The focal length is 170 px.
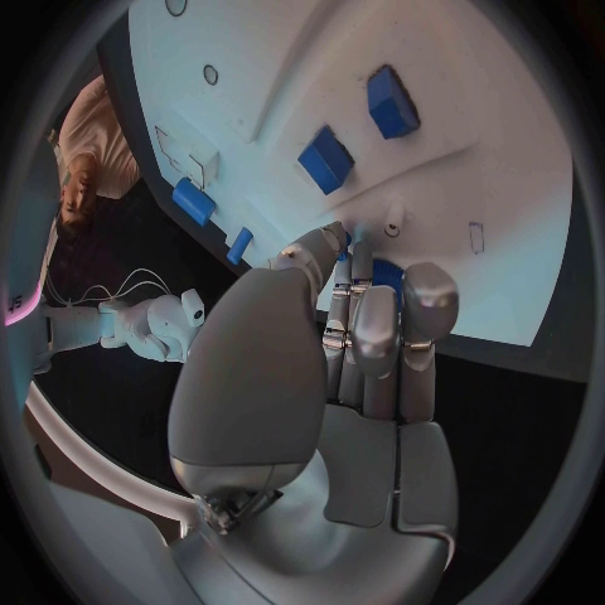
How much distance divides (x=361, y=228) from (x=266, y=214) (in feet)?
0.326

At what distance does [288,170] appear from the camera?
9.8cm

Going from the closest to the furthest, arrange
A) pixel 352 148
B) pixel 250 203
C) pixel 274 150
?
pixel 352 148 < pixel 274 150 < pixel 250 203

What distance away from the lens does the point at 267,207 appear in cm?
15.4

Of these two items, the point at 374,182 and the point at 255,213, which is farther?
the point at 255,213

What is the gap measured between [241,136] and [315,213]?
6.8 cm

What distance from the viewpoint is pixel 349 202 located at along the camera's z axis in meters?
0.101

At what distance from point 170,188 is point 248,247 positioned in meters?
0.219

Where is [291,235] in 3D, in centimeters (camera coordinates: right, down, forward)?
(-1.3, -5.6, 17.1)

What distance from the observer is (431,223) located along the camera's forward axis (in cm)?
7.7

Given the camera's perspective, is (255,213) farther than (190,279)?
No

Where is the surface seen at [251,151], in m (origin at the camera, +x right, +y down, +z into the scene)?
(-0.040, -0.091, 0.106)

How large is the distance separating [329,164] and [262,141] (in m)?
0.063

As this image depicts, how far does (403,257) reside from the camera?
4.36 inches

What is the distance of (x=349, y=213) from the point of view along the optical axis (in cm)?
10.9

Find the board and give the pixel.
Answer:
(492, 90)

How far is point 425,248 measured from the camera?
9.2cm

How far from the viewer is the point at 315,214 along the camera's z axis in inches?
4.63
